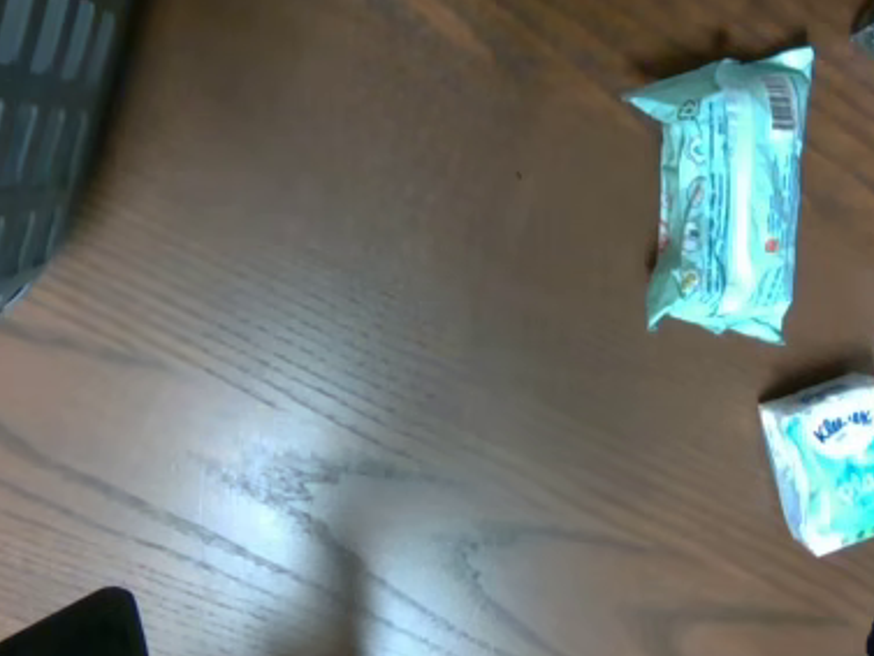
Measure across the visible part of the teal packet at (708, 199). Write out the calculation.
Physical size ≈ 10.8 cm
Endpoints: (698, 323), (721, 60)
Size in the image = √((721 - 698)² + (323 - 60)²) = 264 px
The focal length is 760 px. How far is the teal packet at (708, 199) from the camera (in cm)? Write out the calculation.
Distance from the camera = focal length × physical size / size in the image = 760 × 10.8 / 264 = 31.1 cm
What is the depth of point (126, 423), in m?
0.345
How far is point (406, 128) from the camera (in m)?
0.326
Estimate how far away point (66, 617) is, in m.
0.084
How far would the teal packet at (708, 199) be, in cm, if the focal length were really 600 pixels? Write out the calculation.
Distance from the camera = focal length × physical size / size in the image = 600 × 10.8 / 264 = 24.5 cm
